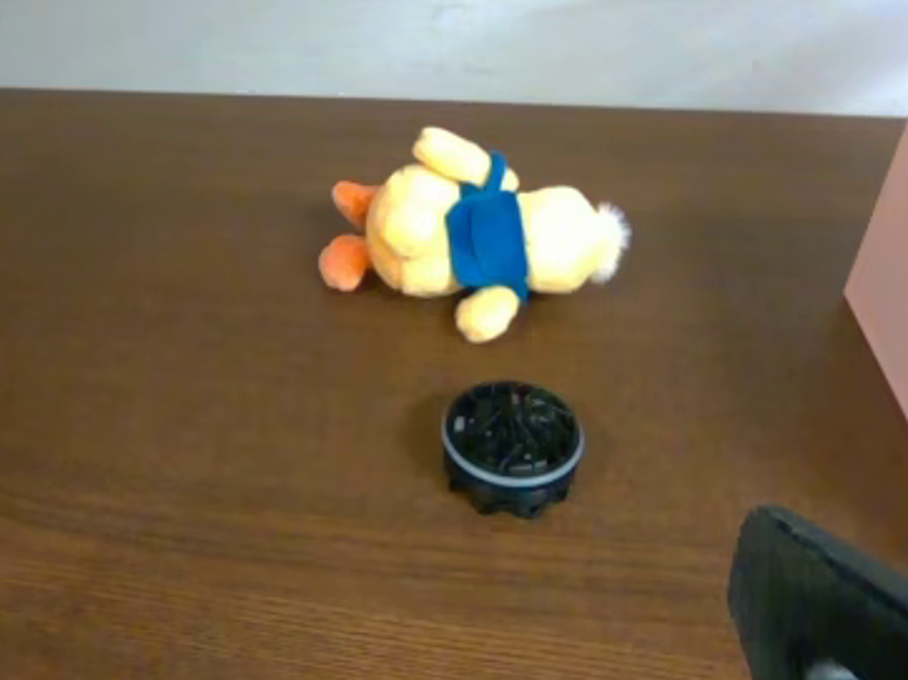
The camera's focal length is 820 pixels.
Should the end effector go left or right so it's aligned with the cream plush toy at pixel (460, 232)? right
In the direction the gripper is pointing, how far off is the cream plush toy at pixel (460, 232)? 0.277 meters
